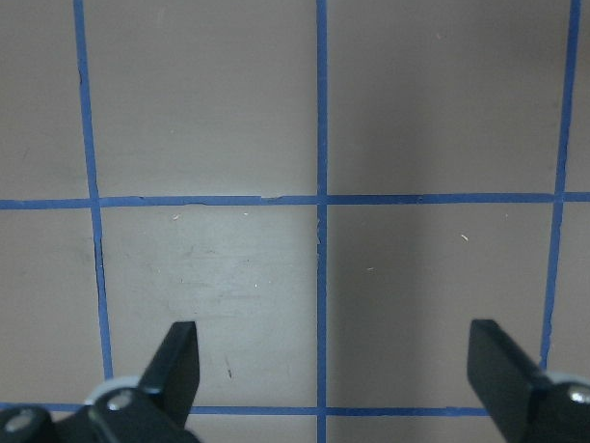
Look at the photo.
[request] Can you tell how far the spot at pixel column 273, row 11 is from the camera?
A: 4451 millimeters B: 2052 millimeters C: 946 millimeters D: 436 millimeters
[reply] D
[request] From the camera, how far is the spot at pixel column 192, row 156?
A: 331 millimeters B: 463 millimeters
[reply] B
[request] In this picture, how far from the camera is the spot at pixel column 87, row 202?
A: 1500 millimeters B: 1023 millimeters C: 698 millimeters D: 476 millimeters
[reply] D
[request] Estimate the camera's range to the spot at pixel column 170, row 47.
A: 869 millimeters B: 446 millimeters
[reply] B
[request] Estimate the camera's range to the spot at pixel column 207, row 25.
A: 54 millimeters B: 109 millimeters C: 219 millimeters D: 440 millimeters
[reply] D
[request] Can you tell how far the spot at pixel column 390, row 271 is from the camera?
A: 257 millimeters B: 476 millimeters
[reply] B
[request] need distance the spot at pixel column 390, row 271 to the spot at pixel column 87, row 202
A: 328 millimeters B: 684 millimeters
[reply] A
